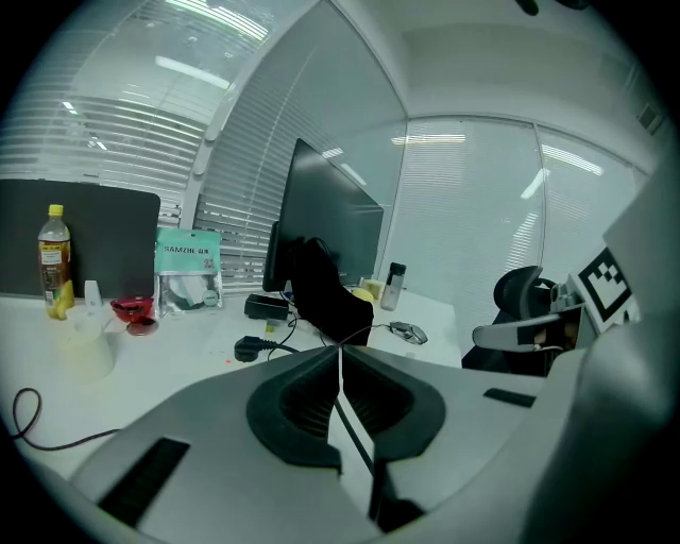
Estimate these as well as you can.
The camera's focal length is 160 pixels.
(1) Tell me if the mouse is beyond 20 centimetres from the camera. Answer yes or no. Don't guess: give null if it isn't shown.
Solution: yes
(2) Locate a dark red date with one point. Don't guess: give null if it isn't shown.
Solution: null
